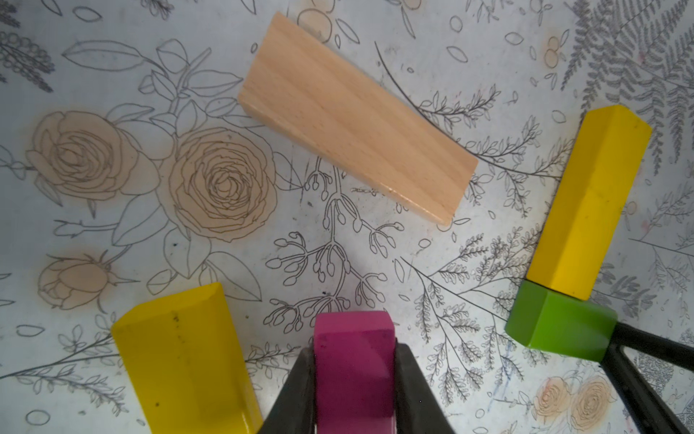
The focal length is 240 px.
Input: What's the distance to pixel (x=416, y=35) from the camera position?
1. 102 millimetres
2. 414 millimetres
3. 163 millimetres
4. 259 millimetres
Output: 1. 102 millimetres
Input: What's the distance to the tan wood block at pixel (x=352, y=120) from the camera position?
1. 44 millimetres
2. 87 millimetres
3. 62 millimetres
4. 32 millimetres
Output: 2. 87 millimetres
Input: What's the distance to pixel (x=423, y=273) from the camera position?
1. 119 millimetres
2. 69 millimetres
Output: 1. 119 millimetres
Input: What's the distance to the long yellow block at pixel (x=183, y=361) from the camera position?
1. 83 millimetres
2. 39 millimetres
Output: 1. 83 millimetres
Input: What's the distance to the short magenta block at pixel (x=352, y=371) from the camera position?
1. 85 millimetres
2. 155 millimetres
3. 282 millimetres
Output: 1. 85 millimetres
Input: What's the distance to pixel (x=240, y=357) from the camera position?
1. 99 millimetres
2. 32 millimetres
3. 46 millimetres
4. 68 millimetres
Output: 1. 99 millimetres
